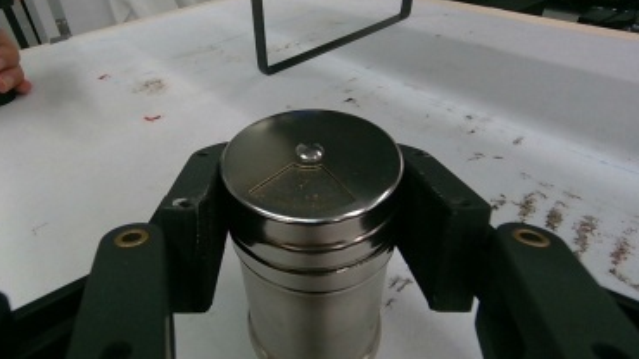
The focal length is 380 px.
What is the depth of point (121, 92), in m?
0.295
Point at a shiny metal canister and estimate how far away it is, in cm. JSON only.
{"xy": [311, 164], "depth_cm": 8.3}
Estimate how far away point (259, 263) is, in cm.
7.9
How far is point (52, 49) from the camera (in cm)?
38.7
